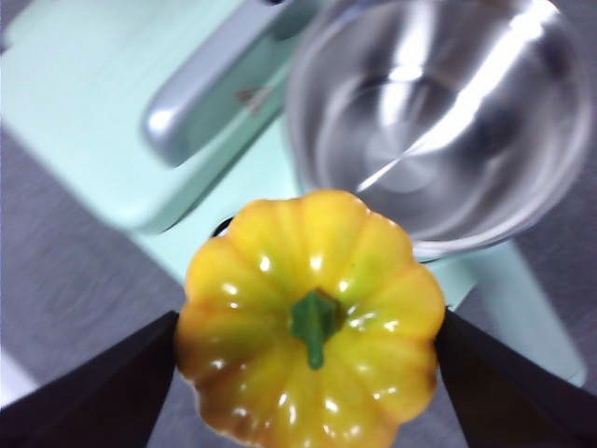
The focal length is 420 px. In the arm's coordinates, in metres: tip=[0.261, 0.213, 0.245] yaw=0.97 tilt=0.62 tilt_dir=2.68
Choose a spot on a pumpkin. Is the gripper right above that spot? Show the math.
Pumpkin: pixel (312, 316)
Where the gripper would land: (309, 323)
Error right in the picture ≈ 0.003 m
Error up in the picture ≈ 0.001 m
Picture right, in the arm's axes = (cos(yaw), sin(yaw)) = (cos(0.97), sin(0.97)) = (0.565, 0.825)
Picture up, in the arm's axes = (-sin(yaw), cos(yaw)) = (-0.825, 0.565)
Move = error right · picture right + error up · picture up = 0.003 · (0.565, 0.825) + 0.001 · (-0.825, 0.565) = (0.001, 0.003) m
Target = tip + move = (0.261, 0.213) + (0.001, 0.003) = (0.262, 0.216) m
Distance to move = √(0.001² + 0.003²) = 0.003 m
Lined up (within 0.02 m)? 0.003 < 0.02, so yes
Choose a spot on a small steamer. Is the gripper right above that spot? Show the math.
Small steamer: pixel (439, 112)
Where the gripper would land: (309, 323)
Error right in the picture ≈ 0.075 m
Error up in the picture ≈ 0.140 m
Picture right, in the arm's axes = (cos(yaw), sin(yaw)) = (cos(0.97), sin(0.97)) = (0.565, 0.825)
Picture up, in the arm's axes = (-sin(yaw), cos(yaw)) = (-0.825, 0.565)
Move = error right · picture right + error up · picture up = 0.075 · (0.565, 0.825) + 0.140 · (-0.825, 0.565) = (-0.073, 0.141) m
Target = tip + move = (0.261, 0.213) + (-0.073, 0.141) = (0.188, 0.354) m
Distance to move = √((-0.073)² + 0.141²) = 0.159 m
Lined up (within 0.02 m)? 0.159 ≥ 0.02, so no
